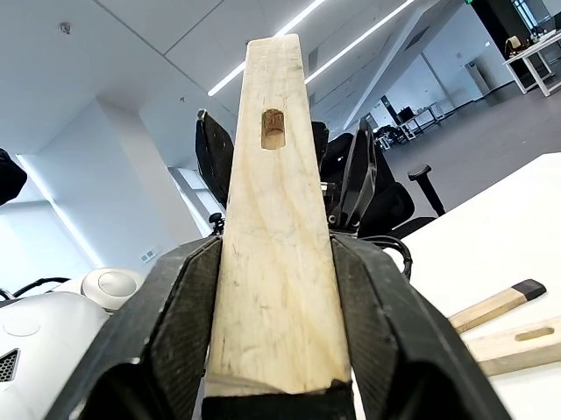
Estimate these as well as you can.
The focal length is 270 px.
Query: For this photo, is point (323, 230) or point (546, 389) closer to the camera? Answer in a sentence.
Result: Point (323, 230) is nearer.
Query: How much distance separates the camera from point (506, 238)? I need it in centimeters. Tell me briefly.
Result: Around 44.0 cm.
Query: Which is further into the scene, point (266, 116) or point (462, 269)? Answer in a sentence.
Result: Point (462, 269) is farther.
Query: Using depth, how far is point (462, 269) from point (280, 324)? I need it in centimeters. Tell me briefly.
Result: Roughly 47.5 cm in a straight line.
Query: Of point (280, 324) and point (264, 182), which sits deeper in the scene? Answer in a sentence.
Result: That would be point (264, 182).
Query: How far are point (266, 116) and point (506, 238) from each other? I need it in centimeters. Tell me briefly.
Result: Estimated: 50.2 cm.
